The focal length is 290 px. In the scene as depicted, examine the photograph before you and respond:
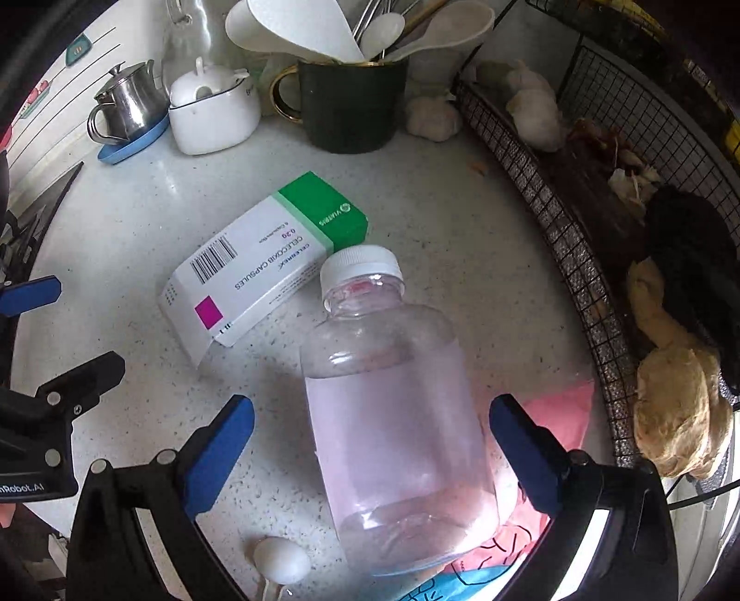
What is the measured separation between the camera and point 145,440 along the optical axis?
0.379ft

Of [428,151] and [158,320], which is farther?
[428,151]

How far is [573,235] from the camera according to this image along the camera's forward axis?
191 millimetres

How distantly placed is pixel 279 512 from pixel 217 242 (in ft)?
0.519

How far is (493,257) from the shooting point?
0.573 feet

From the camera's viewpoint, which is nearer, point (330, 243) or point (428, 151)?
point (330, 243)

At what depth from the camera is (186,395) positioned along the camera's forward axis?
0.130m

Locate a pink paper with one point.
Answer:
[561,411]

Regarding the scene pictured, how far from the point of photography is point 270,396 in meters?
0.133

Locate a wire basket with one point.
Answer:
(577, 259)

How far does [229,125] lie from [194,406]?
22.0 centimetres

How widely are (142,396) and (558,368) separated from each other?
0.261 meters

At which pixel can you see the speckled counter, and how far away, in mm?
(138,221), 168 mm

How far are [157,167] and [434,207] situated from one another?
0.907 feet

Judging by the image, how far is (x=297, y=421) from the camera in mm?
131

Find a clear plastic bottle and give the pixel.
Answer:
[393,416]

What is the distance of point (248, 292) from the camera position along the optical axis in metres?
0.141

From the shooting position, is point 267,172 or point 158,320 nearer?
point 158,320

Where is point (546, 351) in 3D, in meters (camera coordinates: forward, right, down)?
(0.152, 0.111, 0.022)

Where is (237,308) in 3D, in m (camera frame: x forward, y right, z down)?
(0.137, -0.071, -0.004)

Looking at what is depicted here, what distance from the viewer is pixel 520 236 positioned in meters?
0.185
